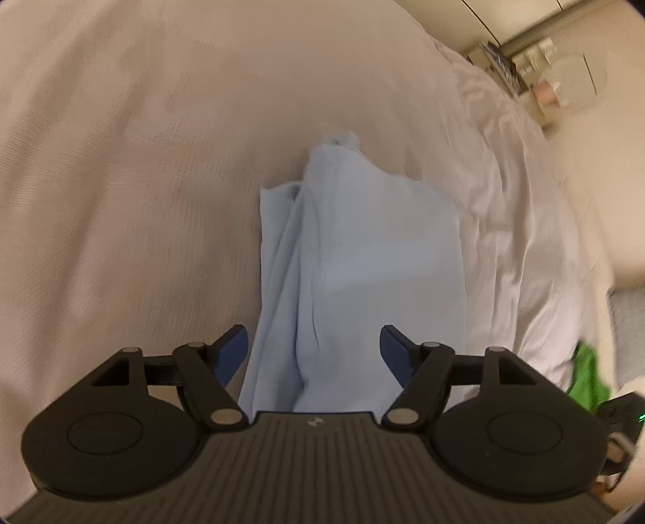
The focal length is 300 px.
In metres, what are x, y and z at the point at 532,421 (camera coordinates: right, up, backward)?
(0.051, -0.038, -0.048)

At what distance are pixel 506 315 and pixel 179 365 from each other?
501mm

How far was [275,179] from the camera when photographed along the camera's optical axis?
219 millimetres

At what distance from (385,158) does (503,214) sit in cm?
33.7

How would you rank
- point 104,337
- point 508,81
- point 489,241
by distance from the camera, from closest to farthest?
point 104,337
point 489,241
point 508,81

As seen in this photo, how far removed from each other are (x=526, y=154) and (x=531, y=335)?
1.505 ft

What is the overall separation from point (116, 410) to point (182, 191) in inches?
5.61

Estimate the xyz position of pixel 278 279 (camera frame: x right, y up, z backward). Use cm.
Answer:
(-2.6, -1.4, -19.9)

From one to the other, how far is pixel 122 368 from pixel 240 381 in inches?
4.25

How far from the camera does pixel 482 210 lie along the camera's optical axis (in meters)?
0.45

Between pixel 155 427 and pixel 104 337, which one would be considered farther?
pixel 104 337

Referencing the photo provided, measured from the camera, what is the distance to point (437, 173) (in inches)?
15.23

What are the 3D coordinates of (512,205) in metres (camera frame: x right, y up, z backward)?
(0.406, 0.111, -0.516)

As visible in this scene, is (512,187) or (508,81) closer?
(512,187)

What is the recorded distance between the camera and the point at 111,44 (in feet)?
0.42

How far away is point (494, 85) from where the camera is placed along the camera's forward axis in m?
0.75

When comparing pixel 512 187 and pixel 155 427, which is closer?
pixel 155 427

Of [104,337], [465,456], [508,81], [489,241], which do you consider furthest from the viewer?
[508,81]

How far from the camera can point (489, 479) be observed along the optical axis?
36 mm

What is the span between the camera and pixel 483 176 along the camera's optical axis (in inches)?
19.23

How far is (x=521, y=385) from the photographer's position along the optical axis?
62mm

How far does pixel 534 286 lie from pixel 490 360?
55.5 cm

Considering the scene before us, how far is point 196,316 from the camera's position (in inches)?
6.37
